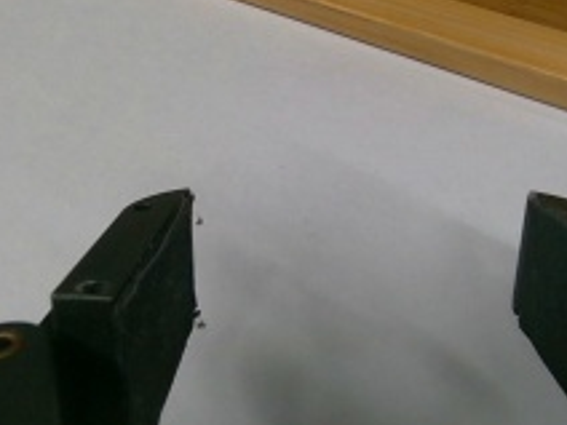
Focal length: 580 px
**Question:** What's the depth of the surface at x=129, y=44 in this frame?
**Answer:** about 19.2 cm

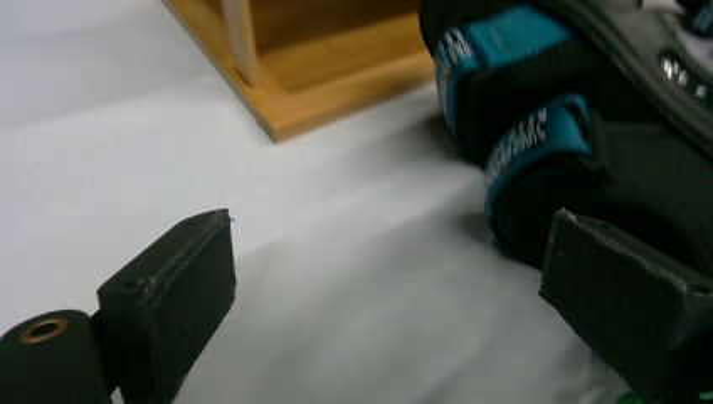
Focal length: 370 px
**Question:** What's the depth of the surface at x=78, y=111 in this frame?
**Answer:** about 18.4 cm

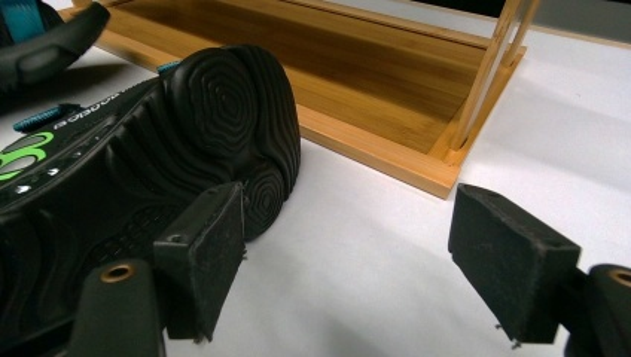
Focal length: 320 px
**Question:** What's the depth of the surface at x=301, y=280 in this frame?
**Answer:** about 14.9 cm

